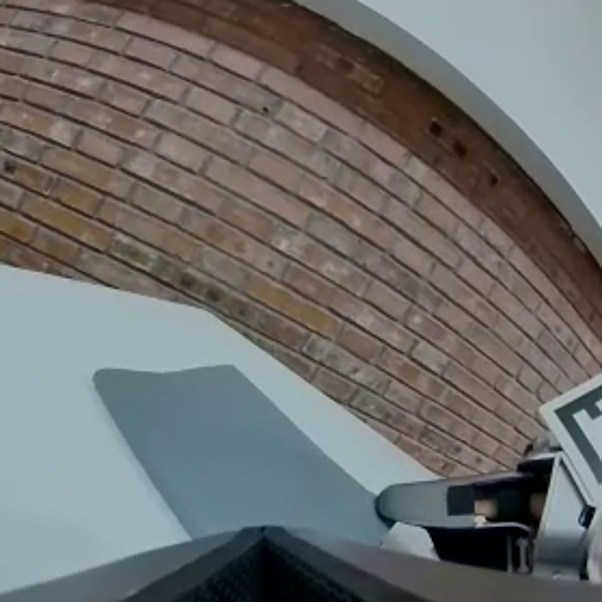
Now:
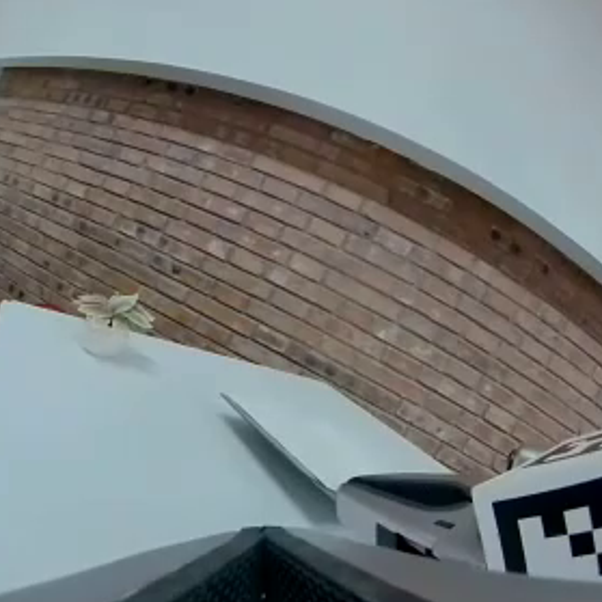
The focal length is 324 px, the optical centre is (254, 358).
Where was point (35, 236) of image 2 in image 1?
out of view
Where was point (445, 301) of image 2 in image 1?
[367, 204]
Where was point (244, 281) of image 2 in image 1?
[96, 174]
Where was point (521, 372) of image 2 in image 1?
[457, 301]
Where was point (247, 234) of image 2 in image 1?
[101, 110]
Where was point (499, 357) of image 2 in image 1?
[432, 281]
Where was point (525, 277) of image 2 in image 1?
[469, 186]
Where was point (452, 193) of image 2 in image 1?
[384, 69]
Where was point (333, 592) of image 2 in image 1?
on the gripper
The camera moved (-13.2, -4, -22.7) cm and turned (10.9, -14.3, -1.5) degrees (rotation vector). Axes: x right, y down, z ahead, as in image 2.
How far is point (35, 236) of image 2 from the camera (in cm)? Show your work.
Match in image 1: out of view, so can't triangulate
Estimated depth: about 110.3 cm
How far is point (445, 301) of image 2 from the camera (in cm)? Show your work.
Match in image 1: (367, 204)
Lens distortion: too large to triangulate
Estimated depth: about 84.1 cm
